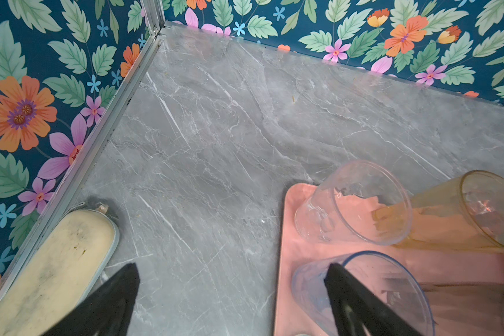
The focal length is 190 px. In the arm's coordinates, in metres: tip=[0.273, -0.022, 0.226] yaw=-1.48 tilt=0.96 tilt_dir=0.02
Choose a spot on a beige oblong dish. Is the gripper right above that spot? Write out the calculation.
Beige oblong dish: pixel (57, 279)
Going straight down, the gripper lands at: (221, 273)
Offset right in the picture ≈ -0.190 m
Offset up in the picture ≈ -0.008 m
Picture right, in the arm's axes = (cos(yaw), sin(yaw)) = (cos(-1.48), sin(-1.48)) = (0.091, -0.996)
Picture up, in the arm's axes = (-sin(yaw), cos(yaw)) = (0.996, 0.091)
Move = offset right × picture right + offset up × picture up = -0.190 × (0.091, -0.996) + (-0.008) × (0.996, 0.091) = (-0.025, 0.189) m
Goal = tip + move = (0.273, -0.022) + (-0.025, 0.189) = (0.248, 0.167) m
Distance to move = √((-0.025)² + 0.189²) = 0.191 m
Lined up (within 0.02 m)? 0.191 ≥ 0.02, so no
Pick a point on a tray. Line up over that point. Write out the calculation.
Tray: pixel (434, 266)
Going straight down, the gripper lands at: (221, 273)
Offset right in the picture ≈ 0.341 m
Offset up in the picture ≈ 0.009 m
Picture right, in the arm's axes = (cos(yaw), sin(yaw)) = (cos(-1.48), sin(-1.48)) = (0.091, -0.996)
Picture up, in the arm's axes = (-sin(yaw), cos(yaw)) = (0.996, 0.091)
Move = offset right × picture right + offset up × picture up = 0.341 × (0.091, -0.996) + 0.009 × (0.996, 0.091) = (0.040, -0.339) m
Goal = tip + move = (0.273, -0.022) + (0.040, -0.339) = (0.313, -0.361) m
Distance to move = √(0.040² + (-0.339)²) = 0.341 m
Lined up already (within 0.02 m)? 0.341 ≥ 0.02, so no
